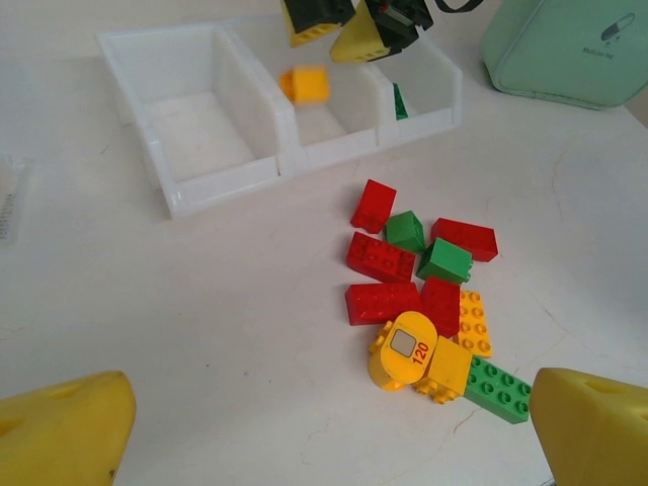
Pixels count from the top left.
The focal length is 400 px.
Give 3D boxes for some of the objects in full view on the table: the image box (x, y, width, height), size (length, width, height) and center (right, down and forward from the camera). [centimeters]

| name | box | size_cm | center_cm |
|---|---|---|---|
| red toy block | [346, 232, 69, 50] | [6.3, 3.3, 2.2] | [5.1, 1.9, 37.8] |
| red toy block | [350, 179, 46, 55] | [4.2, 3.2, 3.2] | [4.9, -3.4, 40.5] |

